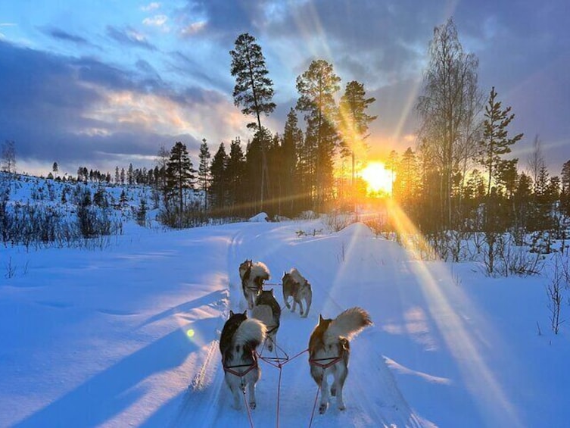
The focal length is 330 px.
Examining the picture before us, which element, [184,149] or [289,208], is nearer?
[289,208]

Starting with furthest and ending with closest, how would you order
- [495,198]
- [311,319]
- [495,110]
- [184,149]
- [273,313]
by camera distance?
[184,149] > [495,110] > [495,198] > [311,319] > [273,313]

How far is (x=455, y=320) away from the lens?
18.4 feet

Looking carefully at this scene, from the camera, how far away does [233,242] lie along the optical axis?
16.6 metres

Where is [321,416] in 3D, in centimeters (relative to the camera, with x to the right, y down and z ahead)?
(37, 208, 343)

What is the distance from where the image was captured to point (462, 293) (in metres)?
6.82

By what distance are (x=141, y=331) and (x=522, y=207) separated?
16022 mm

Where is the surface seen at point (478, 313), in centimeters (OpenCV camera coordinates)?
(336, 173, 575)

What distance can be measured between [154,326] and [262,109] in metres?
29.1

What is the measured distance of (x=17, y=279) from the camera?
6.76m

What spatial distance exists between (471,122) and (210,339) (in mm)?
21690

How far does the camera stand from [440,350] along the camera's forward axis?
4.68m

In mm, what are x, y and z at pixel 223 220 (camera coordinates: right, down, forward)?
(-6566, 723, 35884)

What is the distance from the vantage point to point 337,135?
36.8 meters

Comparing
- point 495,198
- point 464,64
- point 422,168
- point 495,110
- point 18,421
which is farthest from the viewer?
point 495,110

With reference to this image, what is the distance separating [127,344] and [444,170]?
21111 millimetres

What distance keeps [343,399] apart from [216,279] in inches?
230

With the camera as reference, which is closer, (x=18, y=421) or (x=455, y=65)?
(x=18, y=421)

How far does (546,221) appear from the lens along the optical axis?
1381 cm

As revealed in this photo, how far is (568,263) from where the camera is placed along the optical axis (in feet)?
30.2

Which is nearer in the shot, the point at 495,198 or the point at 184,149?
the point at 495,198

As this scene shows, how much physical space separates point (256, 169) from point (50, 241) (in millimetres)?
35486

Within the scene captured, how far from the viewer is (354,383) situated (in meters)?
4.04
